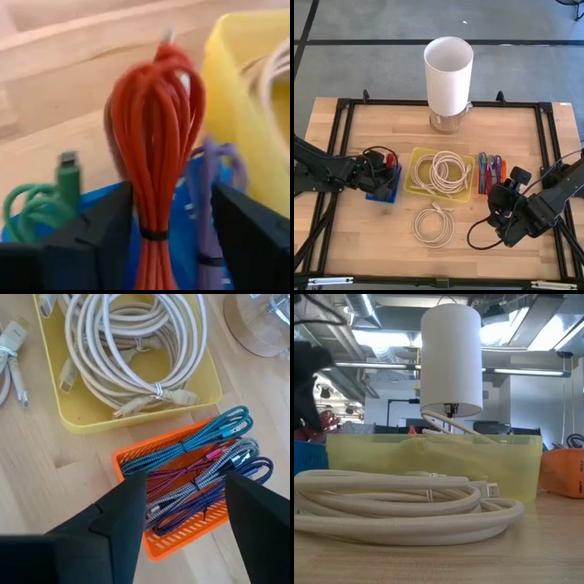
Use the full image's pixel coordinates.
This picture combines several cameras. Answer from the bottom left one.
vertical distance from gripper axis to the orange basket located at column 184, row 535 (gripper frame) (metres)? No need to be exact. Format: JSON Positive means down. -> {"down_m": 0.14}
Along the gripper's forward direction, how far do the fingertips have left to the orange basket located at column 184, row 535 (metres)? No need to be exact. Format: JSON -> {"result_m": 0.13}
